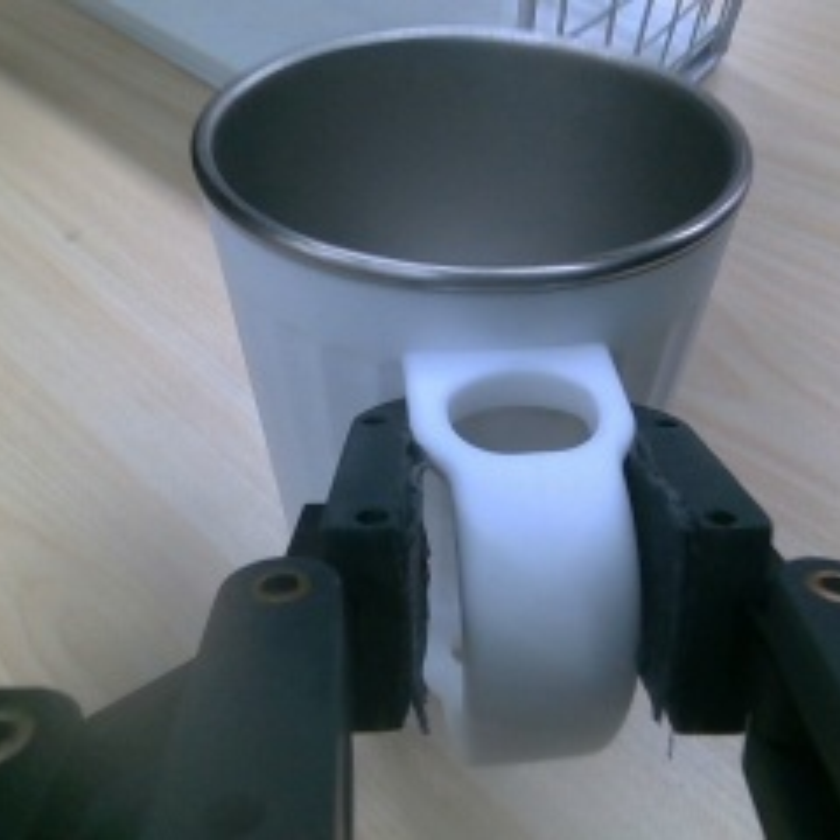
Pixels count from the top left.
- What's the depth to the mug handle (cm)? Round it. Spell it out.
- nine centimetres
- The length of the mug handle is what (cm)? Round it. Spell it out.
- five centimetres
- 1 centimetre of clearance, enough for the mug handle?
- no
